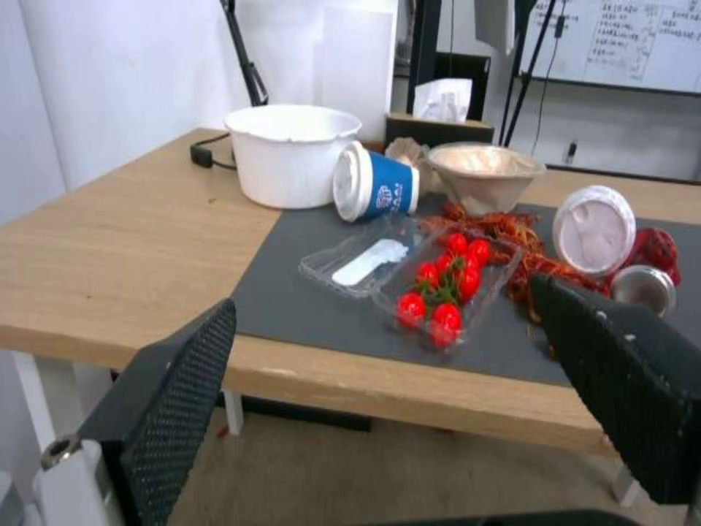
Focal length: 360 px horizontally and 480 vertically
Q: Can you measure pixel (x=240, y=212) to pixel (x=88, y=133)? Use cm.
A: about 68.7 cm
Q: Can you measure pixel (x=453, y=65) to pixel (x=379, y=212)? Use cm.
A: about 233.0 cm
Q: Can you measure pixel (x=534, y=239) to pixel (x=432, y=236)? Use cm.
A: about 13.6 cm
